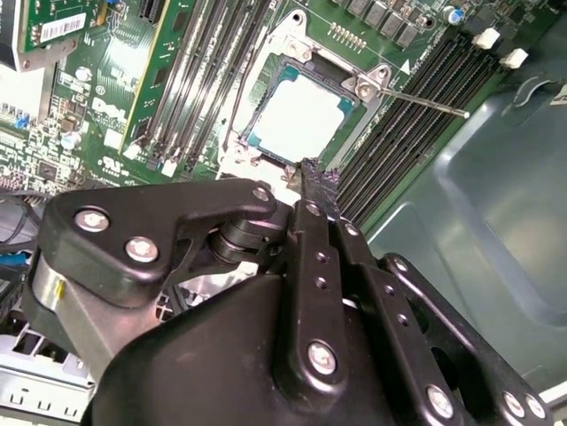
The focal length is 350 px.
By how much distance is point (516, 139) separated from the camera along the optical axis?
7.09 inches

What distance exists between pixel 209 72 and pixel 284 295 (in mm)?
156

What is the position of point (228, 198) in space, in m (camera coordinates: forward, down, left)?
(0.104, -0.004, 0.016)

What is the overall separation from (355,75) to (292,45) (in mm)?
39

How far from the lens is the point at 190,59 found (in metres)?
0.19

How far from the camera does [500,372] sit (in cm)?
8.6

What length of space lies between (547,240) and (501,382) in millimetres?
89

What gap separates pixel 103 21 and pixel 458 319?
206 mm

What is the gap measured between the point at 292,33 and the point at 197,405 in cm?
18.1

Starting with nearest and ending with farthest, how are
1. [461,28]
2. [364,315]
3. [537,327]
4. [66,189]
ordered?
[364,315] → [537,327] → [461,28] → [66,189]

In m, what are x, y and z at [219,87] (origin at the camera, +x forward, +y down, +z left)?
(0.201, -0.071, 0.036)

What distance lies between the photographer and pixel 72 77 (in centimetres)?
20.0

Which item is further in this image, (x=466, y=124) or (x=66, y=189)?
(x=66, y=189)

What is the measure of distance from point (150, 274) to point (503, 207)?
0.555 feet

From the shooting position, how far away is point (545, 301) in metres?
0.14

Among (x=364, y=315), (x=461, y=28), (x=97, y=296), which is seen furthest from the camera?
(x=461, y=28)

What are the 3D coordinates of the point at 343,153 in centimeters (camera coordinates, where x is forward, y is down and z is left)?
(22.5, -3.7, -3.9)

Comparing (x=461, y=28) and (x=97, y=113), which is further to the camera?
(x=97, y=113)

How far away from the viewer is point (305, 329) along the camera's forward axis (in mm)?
66

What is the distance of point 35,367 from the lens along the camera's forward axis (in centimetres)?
23.6

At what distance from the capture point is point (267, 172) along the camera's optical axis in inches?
9.04

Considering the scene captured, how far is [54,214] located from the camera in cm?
6.7
